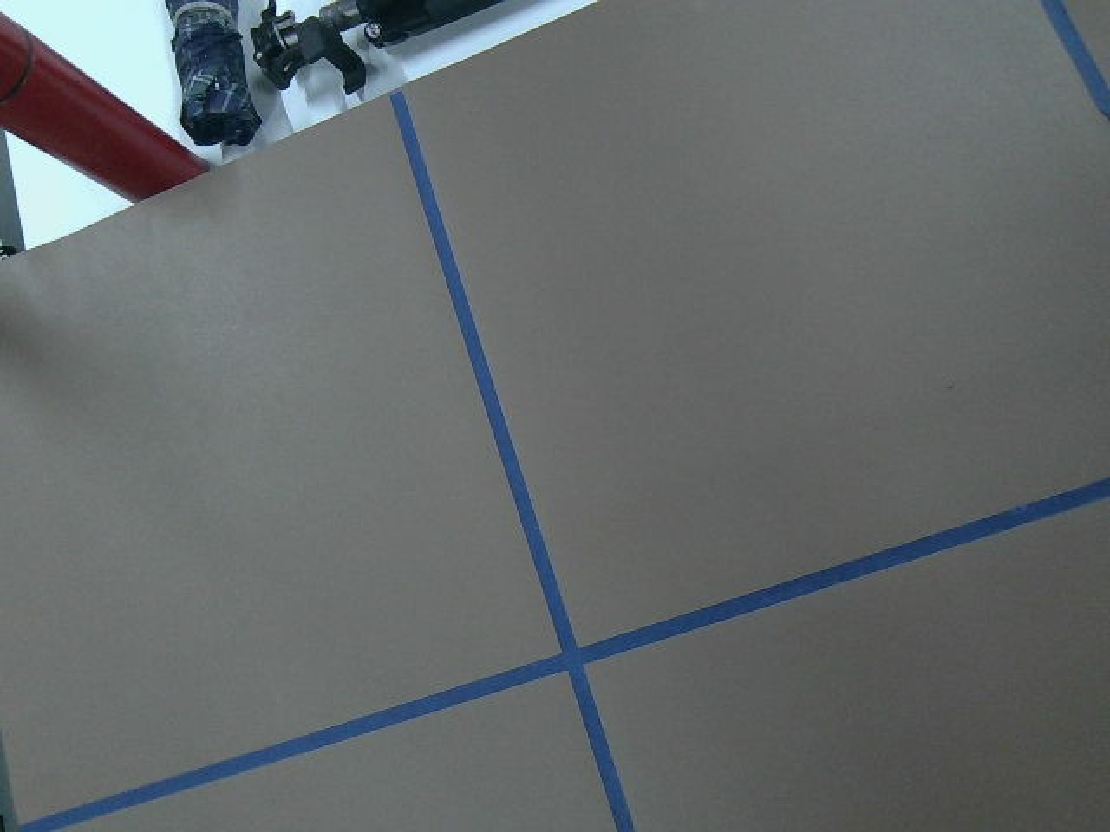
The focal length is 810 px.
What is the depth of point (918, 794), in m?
0.438
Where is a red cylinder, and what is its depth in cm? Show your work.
Location: (56, 108)
Endpoints: (55, 156), (104, 89)
Size in the image = √((104 − 55)² + (156 − 89)²) = 83 px
Real size ≈ 5.9 cm
Depth = focal length × real size ÷ size in the image = 810 × 5.9 ÷ 83 = 57.6 cm
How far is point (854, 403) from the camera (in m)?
0.472
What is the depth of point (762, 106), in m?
0.508
